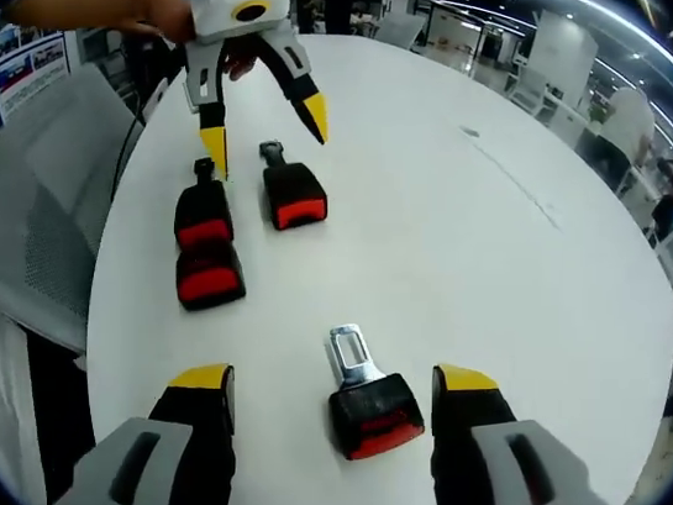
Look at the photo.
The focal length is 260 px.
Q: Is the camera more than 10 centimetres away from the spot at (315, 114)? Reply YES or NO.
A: YES
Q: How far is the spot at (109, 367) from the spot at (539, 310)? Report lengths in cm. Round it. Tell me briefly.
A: Estimated: 40 centimetres.
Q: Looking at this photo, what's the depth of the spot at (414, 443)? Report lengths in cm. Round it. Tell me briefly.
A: Roughly 13 centimetres from the viewpoint.
